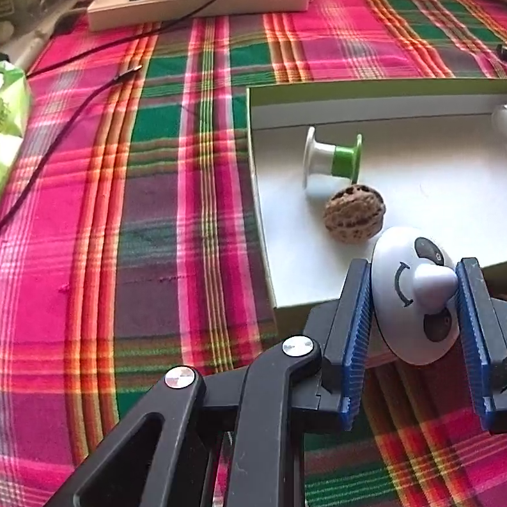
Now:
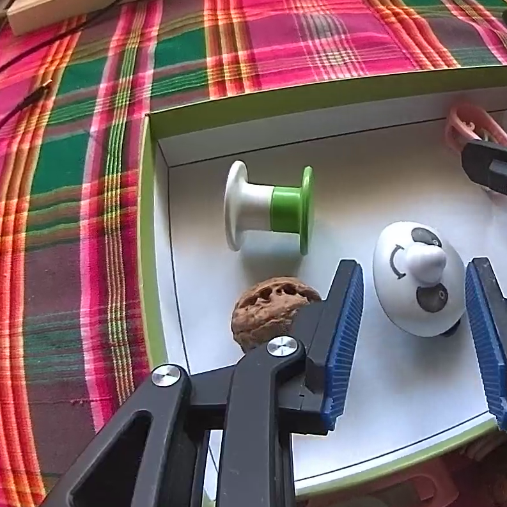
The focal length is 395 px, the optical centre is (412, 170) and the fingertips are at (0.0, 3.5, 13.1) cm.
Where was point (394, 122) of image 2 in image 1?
[412, 114]
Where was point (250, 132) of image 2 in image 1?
[316, 109]
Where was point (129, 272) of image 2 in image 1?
[221, 192]
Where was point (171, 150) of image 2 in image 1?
[257, 117]
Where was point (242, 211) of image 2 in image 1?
[314, 158]
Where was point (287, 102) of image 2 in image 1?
[342, 91]
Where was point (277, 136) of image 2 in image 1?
[333, 115]
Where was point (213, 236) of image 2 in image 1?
[288, 175]
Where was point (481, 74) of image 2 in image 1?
[474, 84]
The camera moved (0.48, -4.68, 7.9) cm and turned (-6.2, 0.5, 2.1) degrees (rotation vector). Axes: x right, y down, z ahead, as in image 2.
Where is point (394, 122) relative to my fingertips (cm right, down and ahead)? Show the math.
Same point in image 1: (412, 114)
Lens distortion: small
With the camera's turn undone = (412, 114) rotated by (6.2, -0.5, -2.1) degrees = (406, 70)
Parallax in y = 70 - 122 = -52 px
Pixels from centre = 70 - 170 = -100 px
Depth = (focal length * move down - pixels from centre * move ahead) / parallax = (395 * (-4.68) - (-100) * 7.9) / (-52) = (-1848.6 - (-790)) / (-52) = -1058.6 / (-52) = 20.4 cm
Right of the camera = (x - centre x) * depth / focal length = (394 - 412) * 20.4 / 395 = -0.9 cm
Down from the camera = (y - centre y) * depth / focal length = (122 - 170) * 20.4 / 395 = -2.5 cm
From the fingertips = (right, down, depth) - fingertips = (-0.9, -2.5, 20.4) - (0.0, 3.5, 13.1) = (-0.9, -6.0, 7.3) cm
Between the fingers? no
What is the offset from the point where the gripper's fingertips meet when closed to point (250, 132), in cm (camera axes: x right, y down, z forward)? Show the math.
Same point in image 1: (316, 109)
Lens distortion: large, but it mostly cancels out here
With the camera's turn undone = (316, 109) rotated by (6.2, -0.5, -2.1) degrees = (307, 68)
Parallax in y = 68 - 132 = -64 px
Pixels from centre = 68 - 170 = -102 px
Depth = (focal length * move down - pixels from centre * move ahead) / parallax = (395 * (-4.68) - (-102) * 7.9) / (-64) = (-1848.6 - (-805.8)) / (-64) = -1042.8 / (-64) = 16.3 cm
Right of the camera: about -7.1 cm
Down from the camera: about -1.7 cm
From the fingertips = (right, down, depth) - fingertips = (-7.1, -1.7, 16.3) - (0.0, 3.5, 13.1) = (-7.1, -5.2, 3.2) cm
Between the fingers? no
